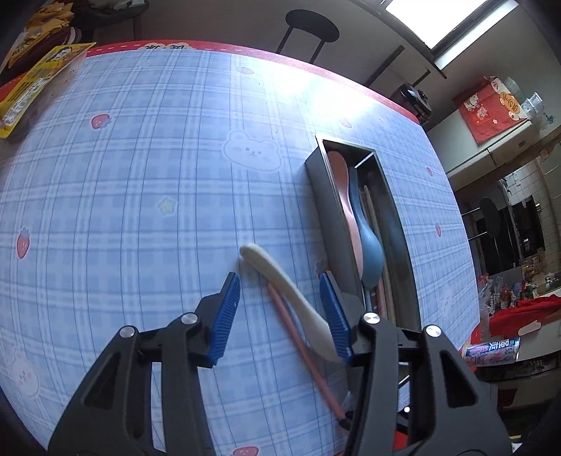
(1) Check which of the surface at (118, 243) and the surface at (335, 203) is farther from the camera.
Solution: The surface at (335, 203)
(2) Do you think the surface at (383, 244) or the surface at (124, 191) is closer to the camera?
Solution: The surface at (124, 191)
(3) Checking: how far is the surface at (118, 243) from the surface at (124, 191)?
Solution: 48 millimetres
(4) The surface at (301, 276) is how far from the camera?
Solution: 198 millimetres
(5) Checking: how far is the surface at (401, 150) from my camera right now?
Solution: 378 millimetres
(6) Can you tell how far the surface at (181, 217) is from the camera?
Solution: 171 millimetres
